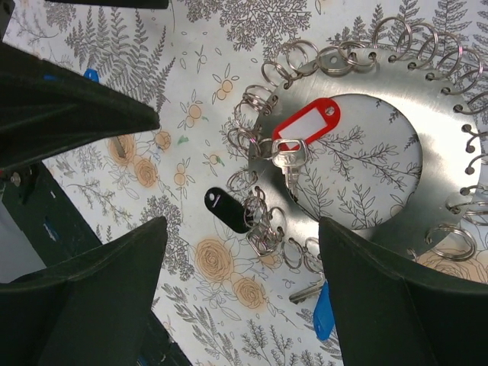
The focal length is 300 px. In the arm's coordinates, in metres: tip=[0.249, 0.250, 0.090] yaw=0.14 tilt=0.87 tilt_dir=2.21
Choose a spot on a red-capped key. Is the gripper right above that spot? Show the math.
Red-capped key: pixel (319, 117)
Where the gripper would land: (295, 200)
Gap right in the image ≈ 0.016 m
Gap up in the image ≈ 0.057 m
Image right, in the arm's axes = (cos(yaw), sin(yaw)) = (cos(0.14), sin(0.14)) = (0.990, 0.140)
Image up, in the arm's axes = (-sin(yaw), cos(yaw)) = (-0.140, 0.990)
Move = gap right × image right + gap up × image up = 0.016 × (0.990, 0.140) + 0.057 × (-0.140, 0.990) = (0.008, 0.059) m
Goal = tip + move = (0.249, 0.250) + (0.008, 0.059) = (0.257, 0.309) m
Length of the move = √(0.008² + 0.059²) = 0.060 m
Lined up (within 0.02 m)? 0.060 ≥ 0.02, so no
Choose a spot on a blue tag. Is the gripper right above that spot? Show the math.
Blue tag: pixel (324, 322)
Where the gripper would land: (295, 200)
Gap right in the image ≈ 0.027 m
Gap up in the image ≈ -0.081 m
Image right, in the arm's axes = (cos(yaw), sin(yaw)) = (cos(0.14), sin(0.14)) = (0.990, 0.140)
Image up, in the arm's axes = (-sin(yaw), cos(yaw)) = (-0.140, 0.990)
Move = gap right × image right + gap up × image up = 0.027 × (0.990, 0.140) + (-0.081) × (-0.140, 0.990) = (0.038, -0.076) m
Goal = tip + move = (0.249, 0.250) + (0.038, -0.076) = (0.287, 0.174) m
Length of the move = √(0.038² + (-0.076)²) = 0.085 m
Lined up (within 0.02 m)? 0.085 ≥ 0.02, so no
